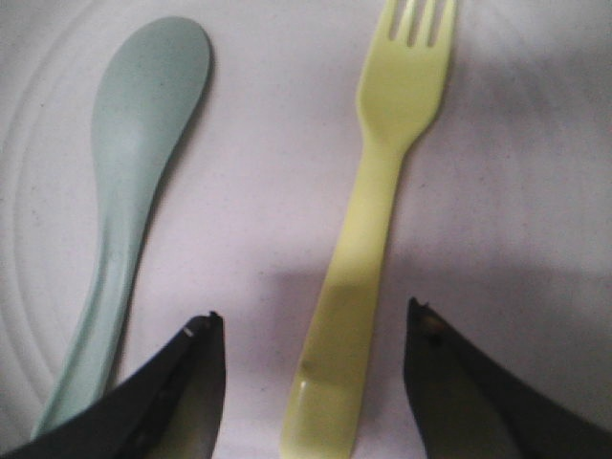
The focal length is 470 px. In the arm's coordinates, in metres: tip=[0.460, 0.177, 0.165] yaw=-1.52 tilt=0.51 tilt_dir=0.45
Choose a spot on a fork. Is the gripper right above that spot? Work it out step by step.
Fork: at (404, 69)
Going straight down, the gripper lands at: (333, 332)
Offset right in the picture ≈ 0.025 m
Offset up in the picture ≈ 0.080 m
Picture right, in the arm's axes = (cos(yaw), sin(yaw)) = (cos(-1.52), sin(-1.52)) = (0.051, -0.999)
Picture up, in the arm's axes = (-sin(yaw), cos(yaw)) = (0.999, 0.051)
Move = offset right × picture right + offset up × picture up = 0.025 × (0.051, -0.999) + 0.080 × (0.999, 0.051) = (0.081, -0.021) m
New position = tip + move = (0.460, 0.177) + (0.081, -0.021) = (0.541, 0.156) m
Length of the move = √(0.081² + (-0.021)²) = 0.084 m
Lined up (within 0.02 m)? 0.084 ≥ 0.02, so no
